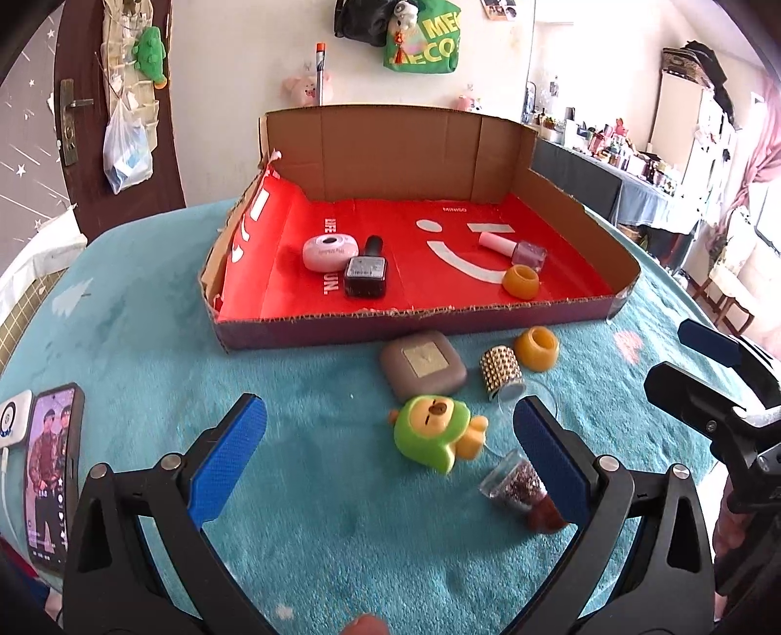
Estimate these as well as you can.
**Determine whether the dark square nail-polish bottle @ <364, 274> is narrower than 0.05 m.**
Yes.

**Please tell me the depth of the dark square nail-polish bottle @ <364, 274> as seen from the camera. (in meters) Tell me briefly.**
Around 0.240 m.

